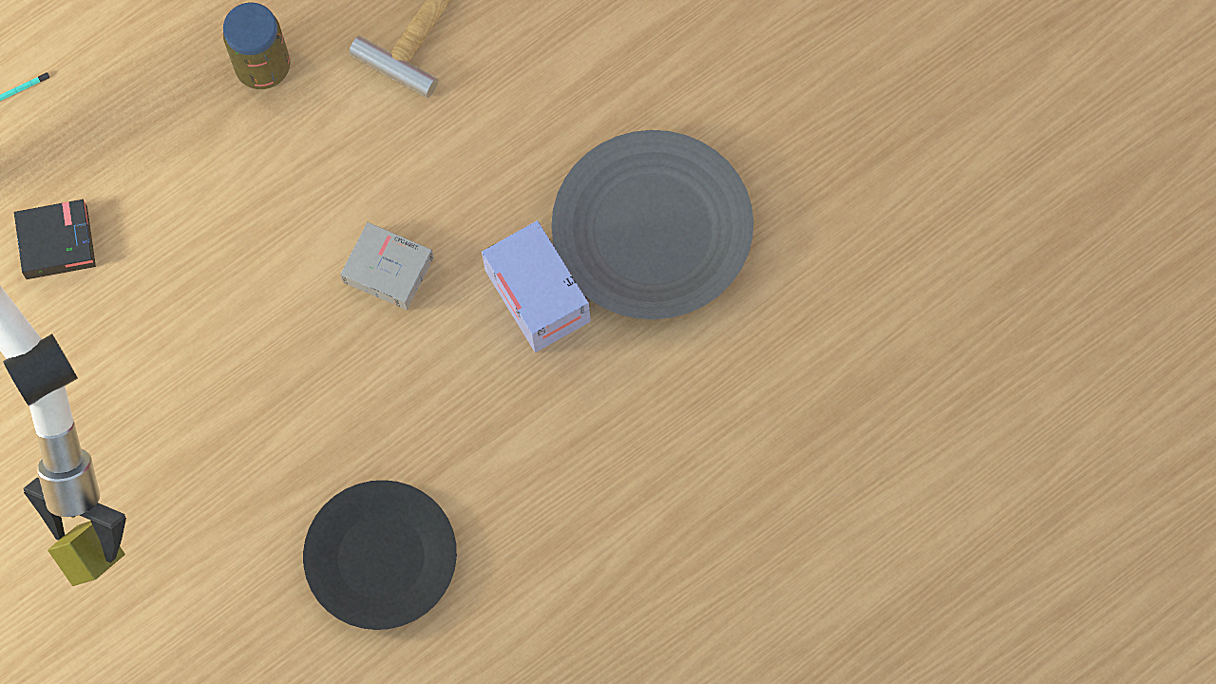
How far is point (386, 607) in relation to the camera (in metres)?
3.460

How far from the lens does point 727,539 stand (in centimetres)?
348.3

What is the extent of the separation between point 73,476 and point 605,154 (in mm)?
795

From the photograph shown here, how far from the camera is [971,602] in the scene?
11.326ft

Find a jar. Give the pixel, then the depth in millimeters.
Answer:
(256,46), 3566 millimeters

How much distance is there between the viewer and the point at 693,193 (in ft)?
11.849

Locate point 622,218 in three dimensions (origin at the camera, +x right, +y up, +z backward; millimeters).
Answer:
(17, 145, -3604)

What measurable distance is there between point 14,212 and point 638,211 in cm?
73.6

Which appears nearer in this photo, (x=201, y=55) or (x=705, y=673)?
(x=705, y=673)

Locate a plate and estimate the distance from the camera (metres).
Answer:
(379, 555), 3.485 metres

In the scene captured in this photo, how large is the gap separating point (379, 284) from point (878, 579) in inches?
26.40

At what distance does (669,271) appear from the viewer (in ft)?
11.752

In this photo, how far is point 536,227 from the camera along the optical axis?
3.535 meters

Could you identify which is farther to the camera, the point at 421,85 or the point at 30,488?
the point at 421,85

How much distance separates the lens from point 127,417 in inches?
139.72

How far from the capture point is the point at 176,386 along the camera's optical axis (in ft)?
11.677

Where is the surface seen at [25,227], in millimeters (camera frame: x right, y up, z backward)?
(-686, 135, -3597)

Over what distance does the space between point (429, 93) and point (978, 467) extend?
79.1 cm
